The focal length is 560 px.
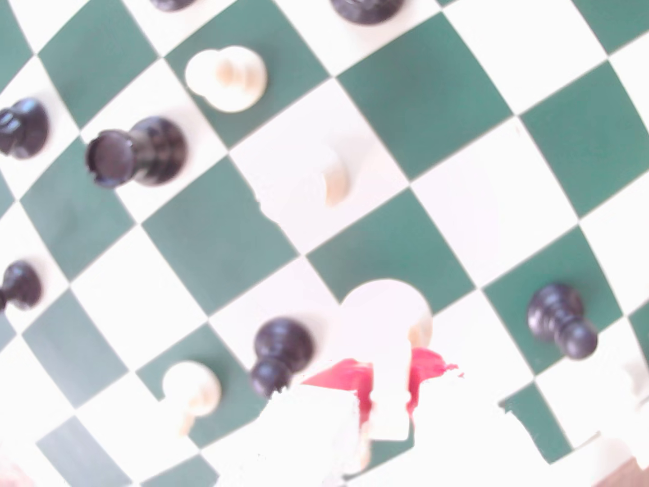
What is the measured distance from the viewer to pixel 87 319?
175 mm

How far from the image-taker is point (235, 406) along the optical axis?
6.91 inches

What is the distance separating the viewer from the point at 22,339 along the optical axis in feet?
0.59

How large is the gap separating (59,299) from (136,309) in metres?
0.03

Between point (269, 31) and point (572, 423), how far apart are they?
0.16 m

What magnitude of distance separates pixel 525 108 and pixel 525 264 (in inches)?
1.82

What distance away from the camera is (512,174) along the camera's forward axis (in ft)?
0.50

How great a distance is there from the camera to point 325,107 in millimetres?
153

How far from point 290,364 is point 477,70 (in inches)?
3.94

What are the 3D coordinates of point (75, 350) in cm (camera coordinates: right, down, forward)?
(-9.1, 3.8, 17.8)

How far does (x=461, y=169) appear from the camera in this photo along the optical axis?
0.15 meters

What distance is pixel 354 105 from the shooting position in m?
0.15

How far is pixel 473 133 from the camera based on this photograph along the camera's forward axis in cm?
15.0

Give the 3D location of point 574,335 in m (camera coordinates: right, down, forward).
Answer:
(0.065, 0.024, 0.132)

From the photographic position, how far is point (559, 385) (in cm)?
16.3

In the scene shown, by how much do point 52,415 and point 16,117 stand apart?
0.12m

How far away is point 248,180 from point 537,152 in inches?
3.30

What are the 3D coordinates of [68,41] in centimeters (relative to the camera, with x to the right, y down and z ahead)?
(-8.7, -6.8, 15.5)
